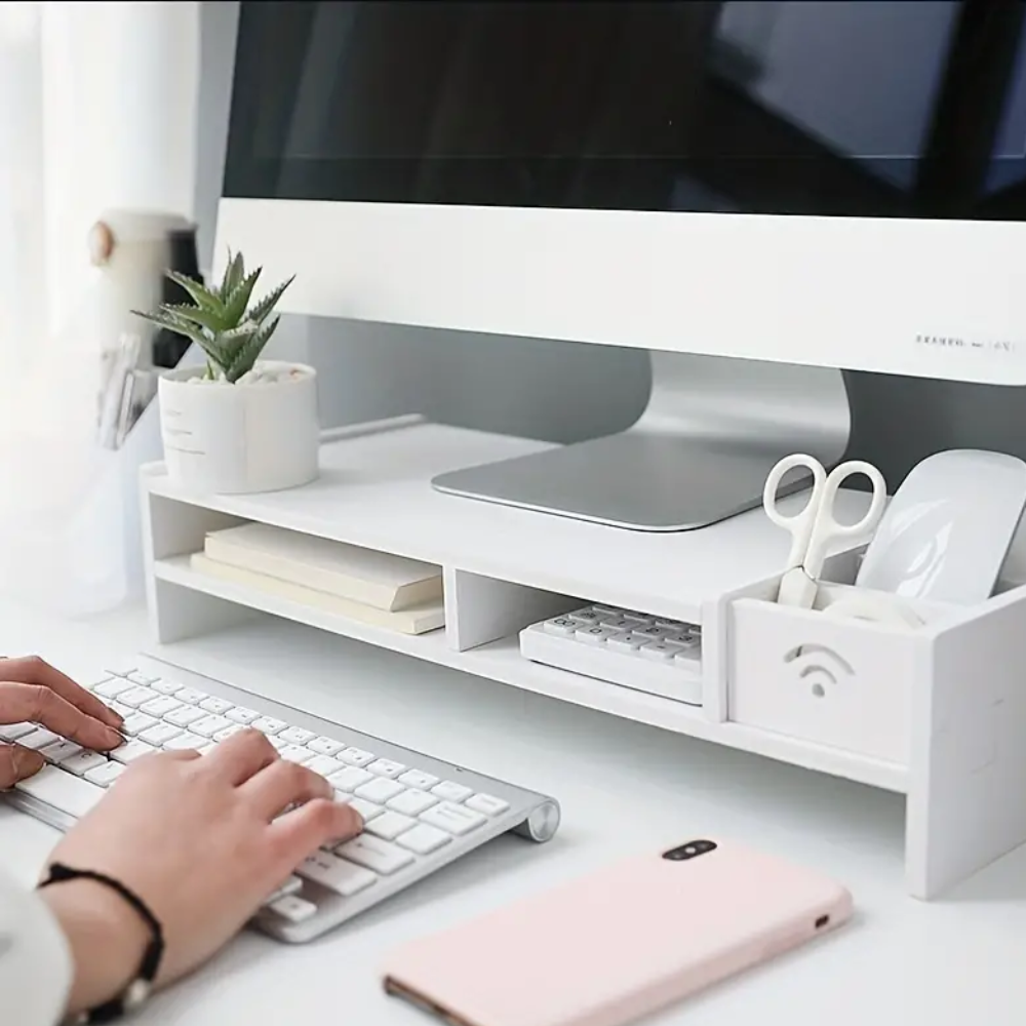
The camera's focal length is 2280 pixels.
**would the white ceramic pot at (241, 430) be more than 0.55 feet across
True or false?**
false

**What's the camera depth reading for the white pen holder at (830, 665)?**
about 4 feet

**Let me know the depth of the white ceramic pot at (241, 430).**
about 4 feet

